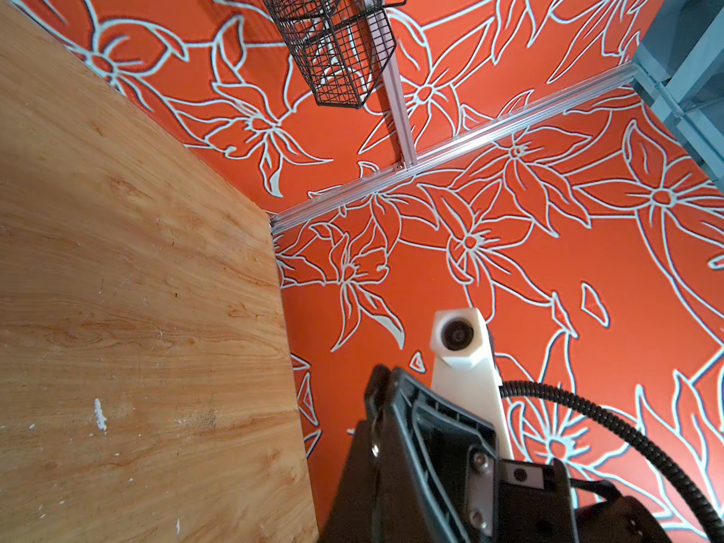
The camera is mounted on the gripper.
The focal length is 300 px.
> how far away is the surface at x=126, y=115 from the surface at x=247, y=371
16.0 inches
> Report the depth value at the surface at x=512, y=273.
25.4 inches
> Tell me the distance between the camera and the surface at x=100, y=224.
14.2 inches
